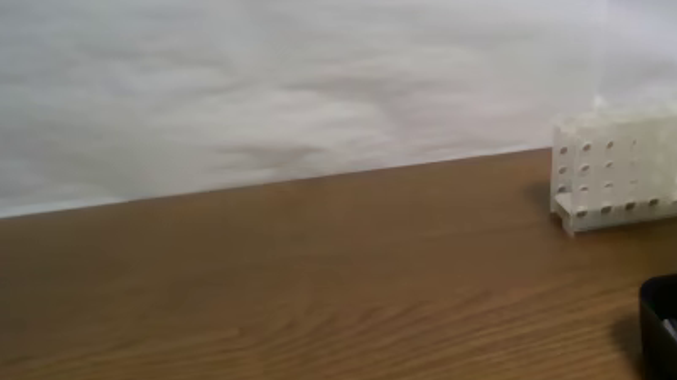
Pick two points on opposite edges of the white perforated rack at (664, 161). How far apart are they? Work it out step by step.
Physical size ≈ 10.0 cm
Edge pixels: (652, 108), (667, 216)
Size in pixels = √((667 - 652)² + (216 - 108)²) = 109 px
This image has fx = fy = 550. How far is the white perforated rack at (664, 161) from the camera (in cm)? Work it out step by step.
Distance from the camera = focal length × physical size / size in pixels = 550 × 10.0 / 109 = 50.5 cm
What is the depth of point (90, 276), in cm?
47.9
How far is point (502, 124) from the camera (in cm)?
63.0
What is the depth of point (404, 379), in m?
0.34
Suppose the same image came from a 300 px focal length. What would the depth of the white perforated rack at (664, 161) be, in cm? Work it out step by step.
Distance from the camera = focal length × physical size / size in pixels = 300 × 10.0 / 109 = 27.5 cm
